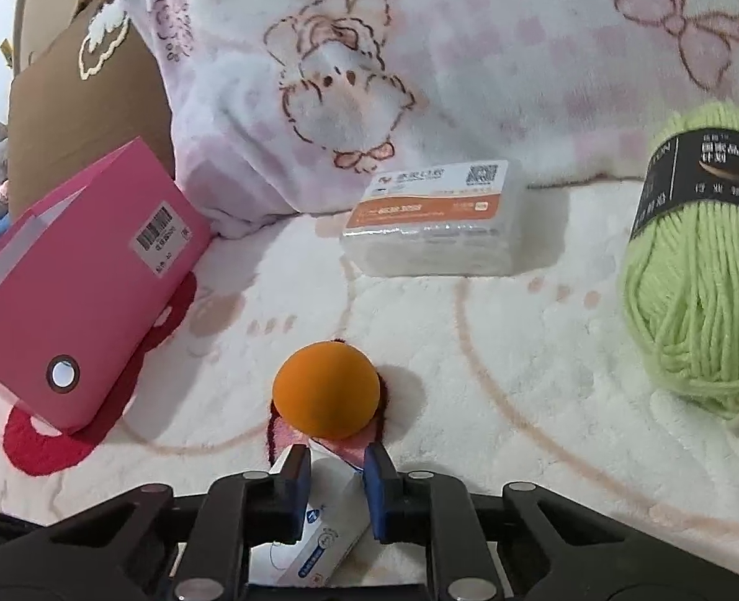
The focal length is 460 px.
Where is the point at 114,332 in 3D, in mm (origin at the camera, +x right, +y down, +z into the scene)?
(-178, 19, 289)

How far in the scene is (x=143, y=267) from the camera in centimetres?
31.0

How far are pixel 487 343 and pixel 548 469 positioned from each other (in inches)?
2.43

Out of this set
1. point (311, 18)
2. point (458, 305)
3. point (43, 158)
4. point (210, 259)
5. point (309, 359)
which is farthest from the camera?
point (43, 158)

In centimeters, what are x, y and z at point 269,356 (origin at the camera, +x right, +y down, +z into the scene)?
(-5.3, 2.9, 24.0)

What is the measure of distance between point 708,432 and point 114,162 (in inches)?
14.54

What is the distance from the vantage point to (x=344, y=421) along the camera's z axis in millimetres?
171

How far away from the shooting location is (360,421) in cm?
17.4

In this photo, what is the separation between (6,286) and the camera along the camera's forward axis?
219mm

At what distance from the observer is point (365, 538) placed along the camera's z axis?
13.6cm

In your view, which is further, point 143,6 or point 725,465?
point 143,6

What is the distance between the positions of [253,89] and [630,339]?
278 millimetres

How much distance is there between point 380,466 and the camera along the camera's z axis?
0.11 metres

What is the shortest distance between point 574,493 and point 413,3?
0.870 ft

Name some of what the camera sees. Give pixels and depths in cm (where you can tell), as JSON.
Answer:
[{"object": "folded pink-and-white quilt", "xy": [463, 47], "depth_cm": 22.8}, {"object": "pink box", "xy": [71, 295], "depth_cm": 26.0}, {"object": "clear tissue pack", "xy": [432, 221]}, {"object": "orange sponge", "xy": [326, 392], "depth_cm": 17.0}]

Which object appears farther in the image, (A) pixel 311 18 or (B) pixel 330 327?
(A) pixel 311 18

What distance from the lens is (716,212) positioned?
0.338 ft

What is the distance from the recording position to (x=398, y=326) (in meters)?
0.22
